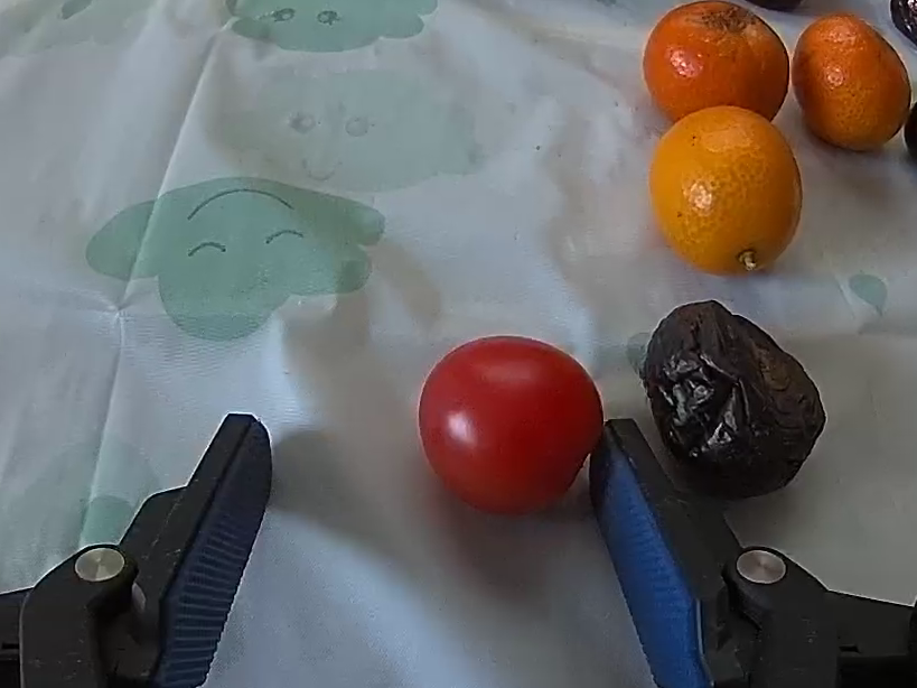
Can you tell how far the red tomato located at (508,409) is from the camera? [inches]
4.1 inches.
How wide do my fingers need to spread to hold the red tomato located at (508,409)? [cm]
2.9 centimetres.
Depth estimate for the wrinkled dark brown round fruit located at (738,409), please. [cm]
10.2 centimetres.
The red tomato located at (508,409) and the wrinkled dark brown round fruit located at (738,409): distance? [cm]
3.8 centimetres.
